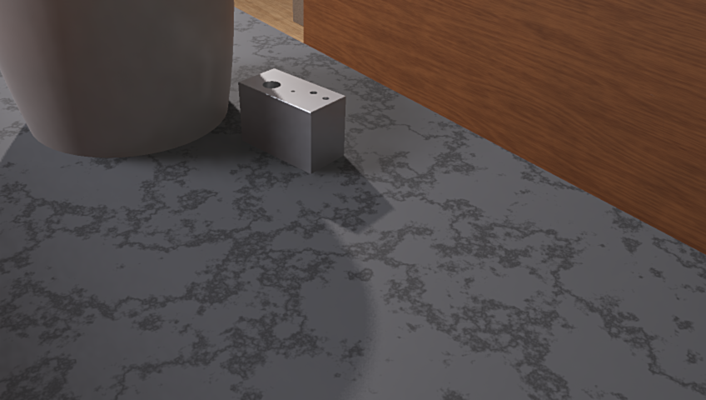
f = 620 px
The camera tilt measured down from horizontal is 34 deg.
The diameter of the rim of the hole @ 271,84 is 19 mm.
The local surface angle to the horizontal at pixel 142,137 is 80 deg.
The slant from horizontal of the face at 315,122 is 90 deg.
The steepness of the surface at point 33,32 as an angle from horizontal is 87 deg.
